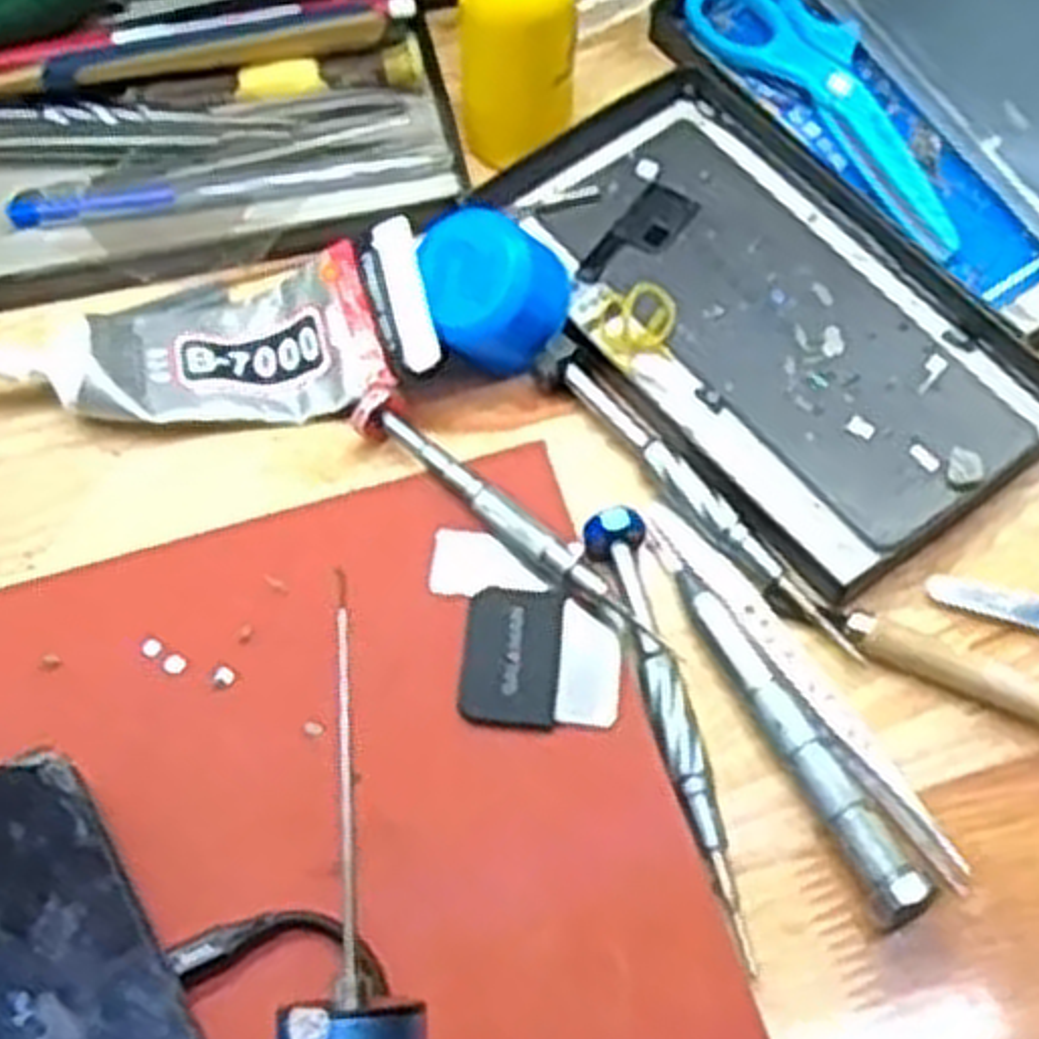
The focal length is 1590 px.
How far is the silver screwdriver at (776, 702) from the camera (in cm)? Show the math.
Edge pixels: (658, 524), (907, 925)
Real span parallel to the image plane ≈ 12.5 cm
Apparent span = √((907 − 658)² + (925 − 524)²) = 472 px
Depth = focal length × real span / apparent span = 1590 × 12.5 / 472 = 42.1 cm
